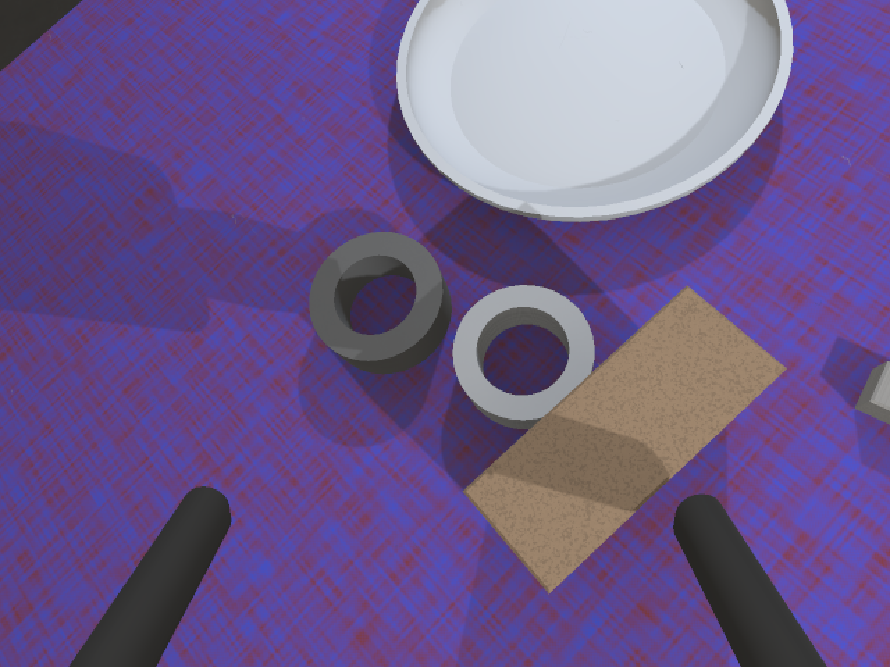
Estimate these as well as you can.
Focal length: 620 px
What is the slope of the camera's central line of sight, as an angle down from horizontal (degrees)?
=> around 69 deg
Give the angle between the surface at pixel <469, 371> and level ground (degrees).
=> around 0 deg
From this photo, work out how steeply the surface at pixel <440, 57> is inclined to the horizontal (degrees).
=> around 22 deg
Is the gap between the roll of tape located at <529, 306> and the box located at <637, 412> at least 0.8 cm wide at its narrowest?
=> no
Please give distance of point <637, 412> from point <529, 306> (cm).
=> around 7.1 cm
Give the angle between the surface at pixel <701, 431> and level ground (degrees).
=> around 1 deg
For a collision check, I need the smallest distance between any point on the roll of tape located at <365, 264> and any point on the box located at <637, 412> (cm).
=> around 5.7 cm
